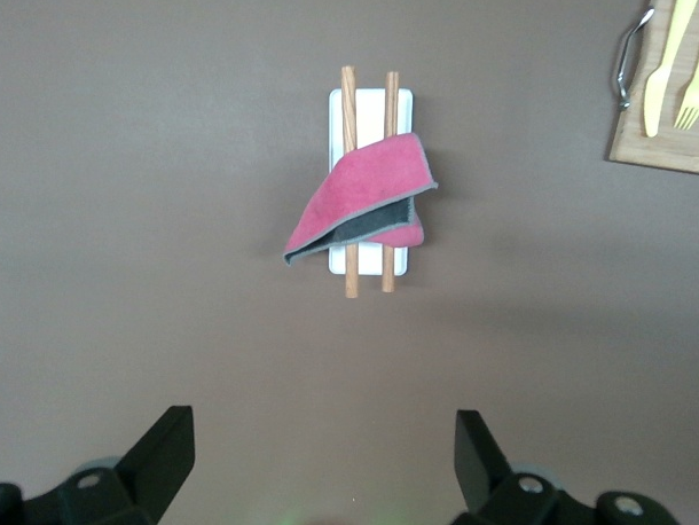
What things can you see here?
I can see a pink and grey cloth, two wooden sticks, a white rectangular tray-like object, a wooden board with a metal handle, a pale yellow knife and fork, and two black gripper fingers.
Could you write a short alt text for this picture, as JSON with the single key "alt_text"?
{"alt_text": "A pink and grey cloth draped over two wooden sticks on a white rectangular object, with a wooden board holding pale yellow cutlery in the corner."}
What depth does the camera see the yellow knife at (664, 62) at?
~20.8 inches
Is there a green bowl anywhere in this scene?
No, there is no bowl.
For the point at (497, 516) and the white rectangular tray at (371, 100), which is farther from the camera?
the white rectangular tray at (371, 100)
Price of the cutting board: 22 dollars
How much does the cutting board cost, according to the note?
The cutting board costs 22 dollars.
